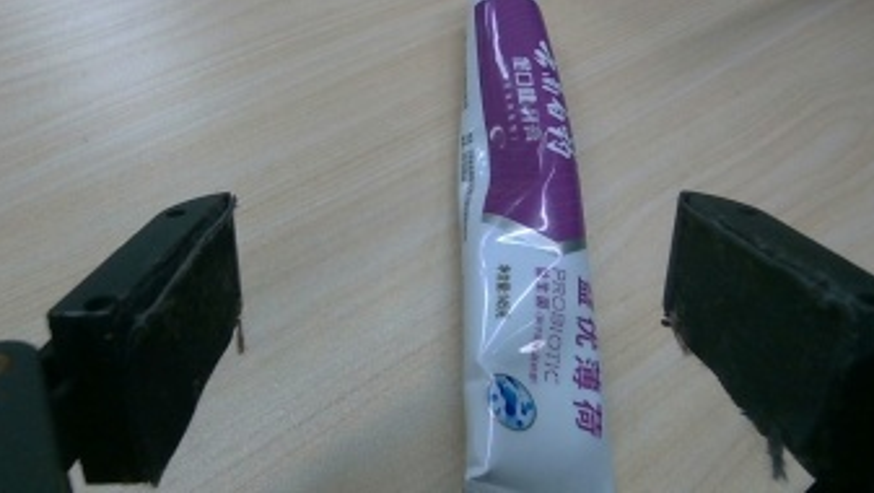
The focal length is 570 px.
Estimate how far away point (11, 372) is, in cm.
6.0
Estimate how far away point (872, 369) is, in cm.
6.4
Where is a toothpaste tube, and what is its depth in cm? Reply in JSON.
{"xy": [532, 398], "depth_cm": 12.6}
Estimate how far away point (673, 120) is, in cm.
21.5
